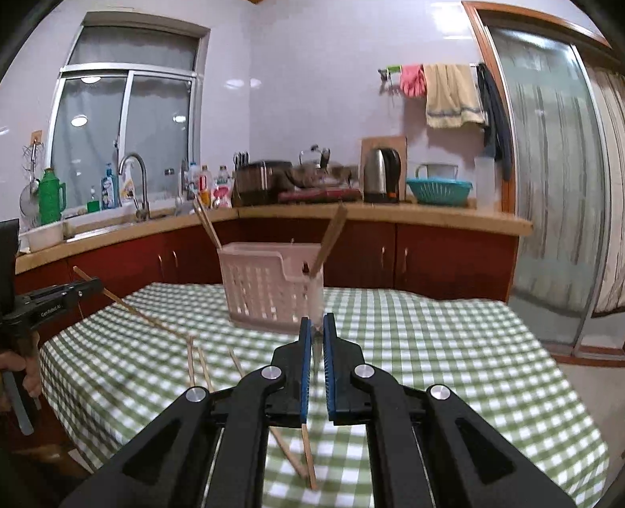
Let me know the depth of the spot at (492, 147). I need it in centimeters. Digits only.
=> 78.8
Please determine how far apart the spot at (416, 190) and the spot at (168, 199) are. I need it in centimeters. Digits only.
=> 138.0
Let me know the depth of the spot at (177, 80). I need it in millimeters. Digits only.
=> 1317
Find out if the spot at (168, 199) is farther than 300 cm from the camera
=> No.
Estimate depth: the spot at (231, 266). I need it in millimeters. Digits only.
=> 411
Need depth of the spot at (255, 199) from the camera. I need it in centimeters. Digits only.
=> 118.5
